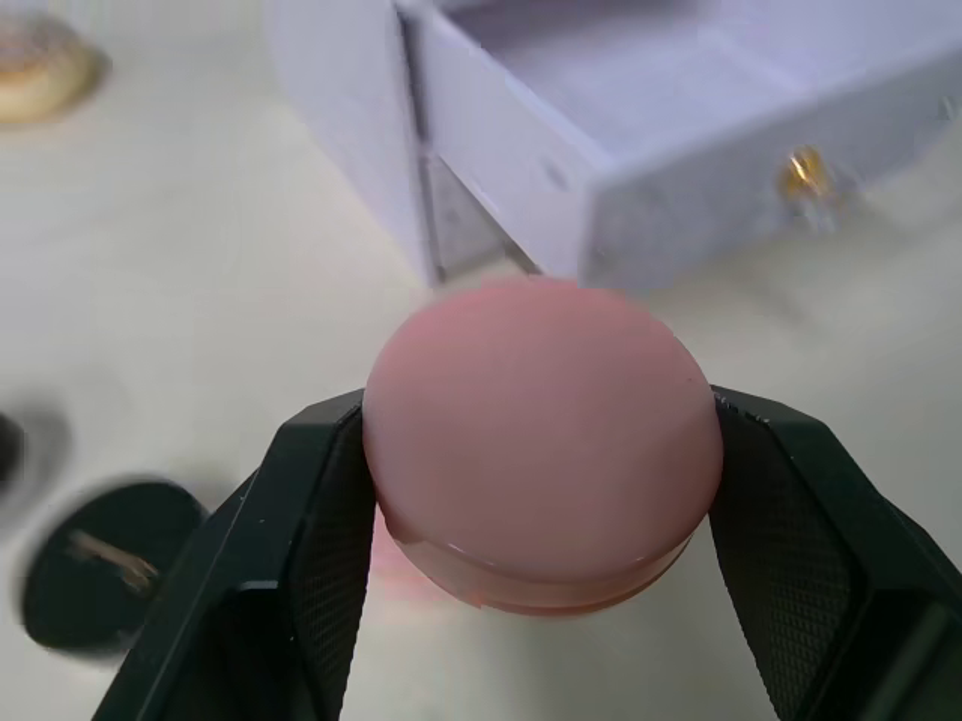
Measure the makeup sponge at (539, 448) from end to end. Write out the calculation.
Real size ~ 5.1 cm
Opposite edges: (378, 493), (713, 400)
Size in the image = sqrt((713 - 378)**2 + (493 - 400)**2) = 348 px
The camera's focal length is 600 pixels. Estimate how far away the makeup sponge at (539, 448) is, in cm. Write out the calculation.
Depth = focal length * real size / size in the image = 600 * 5.1 / 348 = 8.8 cm
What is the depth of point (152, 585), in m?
0.166
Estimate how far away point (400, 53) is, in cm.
18.5
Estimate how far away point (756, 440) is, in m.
0.079
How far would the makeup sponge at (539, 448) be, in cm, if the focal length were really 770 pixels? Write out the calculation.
Depth = focal length * real size / size in the image = 770 * 5.1 / 348 = 11.3 cm
